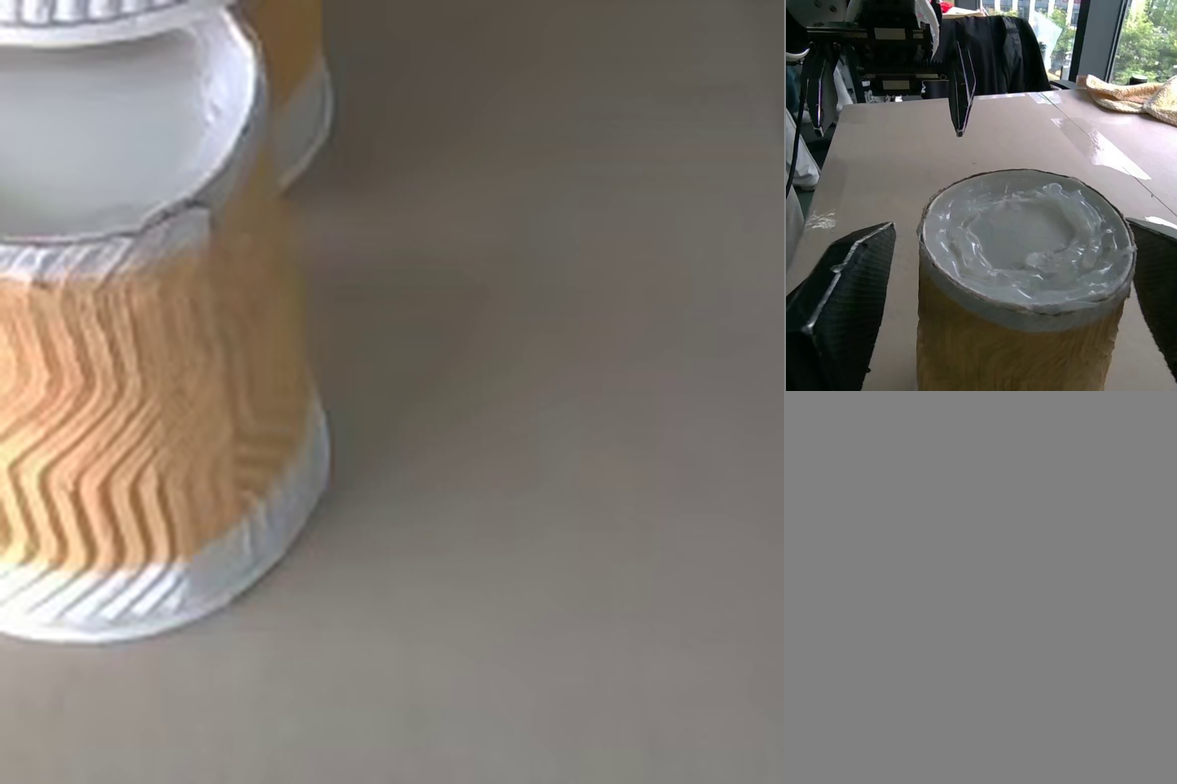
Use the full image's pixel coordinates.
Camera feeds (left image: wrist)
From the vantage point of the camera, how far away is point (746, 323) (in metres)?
0.271

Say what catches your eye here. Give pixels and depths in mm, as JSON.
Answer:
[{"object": "cup", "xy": [70, 371], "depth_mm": 189}]

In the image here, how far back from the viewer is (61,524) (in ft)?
0.702

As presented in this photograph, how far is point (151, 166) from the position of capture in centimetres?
18.3

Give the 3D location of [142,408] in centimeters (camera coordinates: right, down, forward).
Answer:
(-3.1, 0.2, 19.8)

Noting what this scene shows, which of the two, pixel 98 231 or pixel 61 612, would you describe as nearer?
pixel 98 231

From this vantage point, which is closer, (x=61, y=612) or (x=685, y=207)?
(x=61, y=612)

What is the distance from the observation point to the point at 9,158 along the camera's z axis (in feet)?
0.595

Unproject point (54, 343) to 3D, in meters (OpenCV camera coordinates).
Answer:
(-0.040, -0.006, 0.186)

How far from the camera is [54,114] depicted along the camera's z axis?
0.185 meters

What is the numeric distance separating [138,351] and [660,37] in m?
0.158

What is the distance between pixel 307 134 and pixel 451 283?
3.5cm

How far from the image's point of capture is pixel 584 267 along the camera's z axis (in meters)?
0.276

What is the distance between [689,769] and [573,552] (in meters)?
0.035

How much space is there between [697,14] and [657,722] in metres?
0.147

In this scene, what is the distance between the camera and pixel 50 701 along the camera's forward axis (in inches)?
9.02

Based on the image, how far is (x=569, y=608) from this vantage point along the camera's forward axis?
0.242 metres

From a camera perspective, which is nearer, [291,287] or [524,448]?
[291,287]
